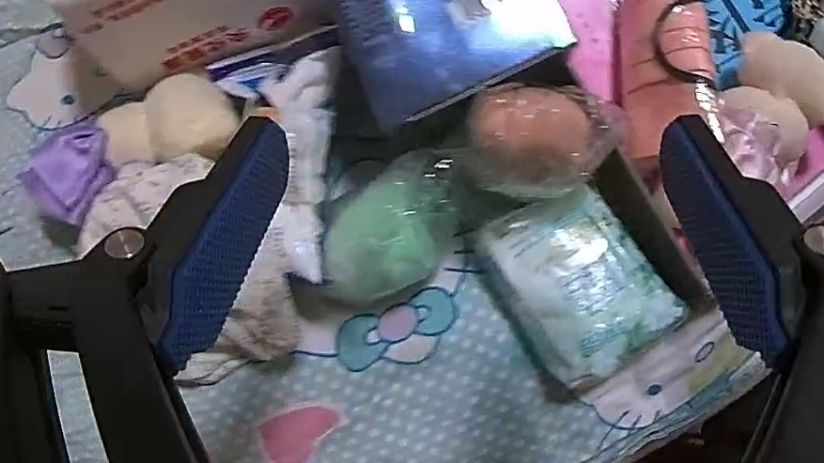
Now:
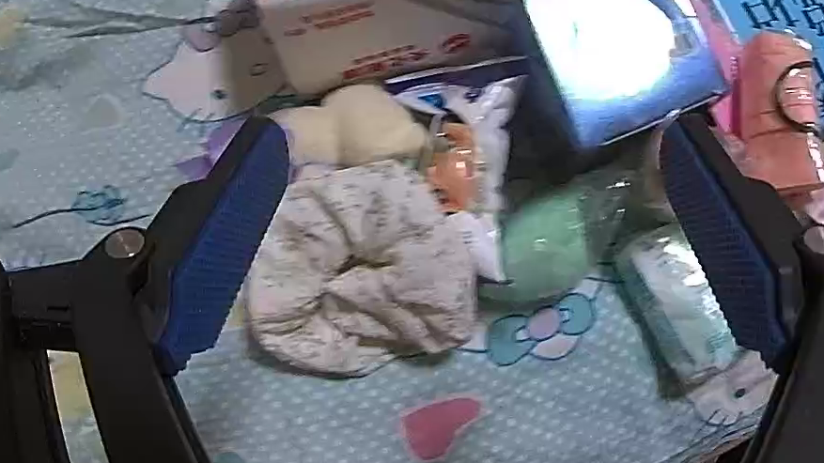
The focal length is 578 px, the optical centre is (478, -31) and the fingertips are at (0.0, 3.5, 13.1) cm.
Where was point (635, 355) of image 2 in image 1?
[508, 356]
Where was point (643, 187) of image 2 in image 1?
[475, 166]
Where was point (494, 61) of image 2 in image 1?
[311, 33]
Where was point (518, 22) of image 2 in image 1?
out of view
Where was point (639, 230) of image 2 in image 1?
[492, 214]
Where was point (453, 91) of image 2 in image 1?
[269, 71]
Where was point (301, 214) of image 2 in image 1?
[115, 216]
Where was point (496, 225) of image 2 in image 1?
[316, 218]
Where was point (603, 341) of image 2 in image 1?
[467, 341]
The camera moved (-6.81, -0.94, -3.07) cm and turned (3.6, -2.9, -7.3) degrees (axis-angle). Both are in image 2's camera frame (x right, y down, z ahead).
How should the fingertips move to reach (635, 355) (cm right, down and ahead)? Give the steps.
In image 1: (508, 356)
Lens distortion: too large to triangulate
Depth ≈ 20.7 cm
Right of the camera ≈ 6.9 cm
Down from the camera ≈ 17.0 cm
Offset = (right, down, depth) − fingertips = (6.9, 17.0, 20.7) − (0.0, 3.5, 13.1) = (6.9, 13.5, 7.6) cm
Would closing now pinch that exact spot? no
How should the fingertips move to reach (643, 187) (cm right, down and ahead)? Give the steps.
In image 1: (475, 166)
Lens distortion: too large to triangulate
Depth ≈ 21.4 cm
Right of the camera ≈ 6.6 cm
Down from the camera ≈ 8.8 cm
Offset = (right, down, depth) − fingertips = (6.6, 8.8, 21.4) − (0.0, 3.5, 13.1) = (6.6, 5.3, 8.3) cm
Would closing now pinch that exact spot? no
